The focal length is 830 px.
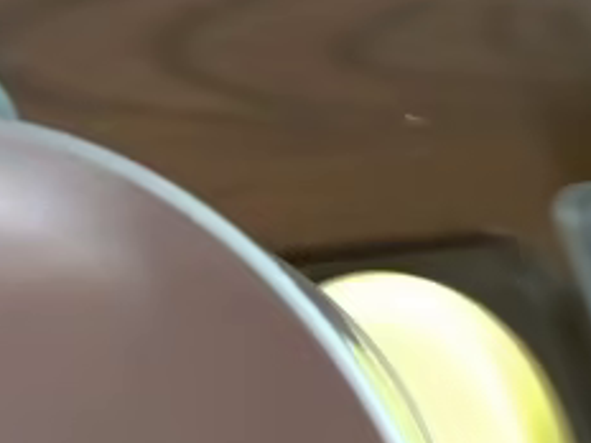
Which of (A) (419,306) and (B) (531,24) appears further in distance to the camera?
(B) (531,24)

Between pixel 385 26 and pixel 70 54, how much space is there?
19.0 centimetres

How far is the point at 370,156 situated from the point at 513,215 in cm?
10.2

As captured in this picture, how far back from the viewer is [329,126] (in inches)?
17.31

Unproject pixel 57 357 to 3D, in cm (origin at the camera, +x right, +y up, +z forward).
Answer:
(-3.5, -2.1, 13.3)

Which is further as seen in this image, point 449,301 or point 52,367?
point 449,301

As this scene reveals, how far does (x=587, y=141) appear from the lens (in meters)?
0.552

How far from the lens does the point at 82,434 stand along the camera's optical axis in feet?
0.431

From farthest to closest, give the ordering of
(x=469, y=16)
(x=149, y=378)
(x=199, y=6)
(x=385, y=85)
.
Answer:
(x=469, y=16) → (x=385, y=85) → (x=199, y=6) → (x=149, y=378)

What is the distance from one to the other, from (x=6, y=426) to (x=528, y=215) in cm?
40.4

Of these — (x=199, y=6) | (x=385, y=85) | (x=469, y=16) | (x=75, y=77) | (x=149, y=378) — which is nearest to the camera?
(x=149, y=378)

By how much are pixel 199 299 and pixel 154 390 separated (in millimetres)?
16

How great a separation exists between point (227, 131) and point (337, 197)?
0.063 metres

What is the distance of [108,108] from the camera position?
380 millimetres

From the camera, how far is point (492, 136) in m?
0.504

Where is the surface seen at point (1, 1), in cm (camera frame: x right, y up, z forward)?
(-12.0, 9.2, 37.5)

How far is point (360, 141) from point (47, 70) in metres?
0.157

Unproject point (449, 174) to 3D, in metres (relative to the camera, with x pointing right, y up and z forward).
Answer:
(0.089, 0.027, 0.470)

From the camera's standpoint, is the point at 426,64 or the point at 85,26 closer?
the point at 85,26

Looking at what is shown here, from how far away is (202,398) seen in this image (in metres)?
0.127

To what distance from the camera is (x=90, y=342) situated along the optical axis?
13.2 cm

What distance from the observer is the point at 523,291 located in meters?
0.460

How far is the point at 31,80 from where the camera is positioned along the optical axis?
0.368 metres
